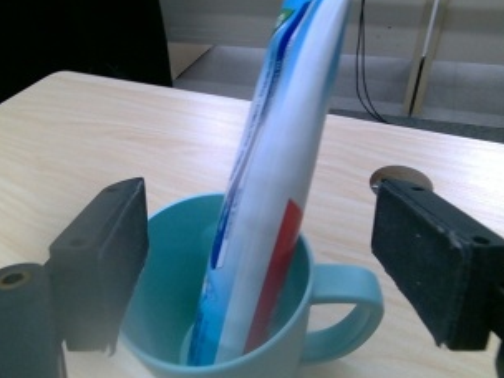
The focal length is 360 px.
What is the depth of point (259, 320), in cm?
15.0
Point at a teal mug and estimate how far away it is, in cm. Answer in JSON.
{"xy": [161, 314], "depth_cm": 19.6}
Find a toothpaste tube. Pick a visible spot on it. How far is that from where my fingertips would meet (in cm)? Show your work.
Where the fingertips would meet: pixel (258, 199), depth: about 11.2 cm
Toothpaste tube: pixel (277, 151), depth: about 12.3 cm
Forward = object depth - fingertip depth = 12.3 - 11.2 = 1.1 cm
Right of the fingertips: about 0.7 cm
Down from the fingertips: about -1.6 cm
Straight-line distance = sqrt(forward^2 + right^2 + down^2) = sqrt(1.1^2 + 0.7^2 + (-1.6)^2) = 2.1 cm
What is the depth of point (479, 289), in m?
0.067
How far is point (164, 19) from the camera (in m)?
1.707
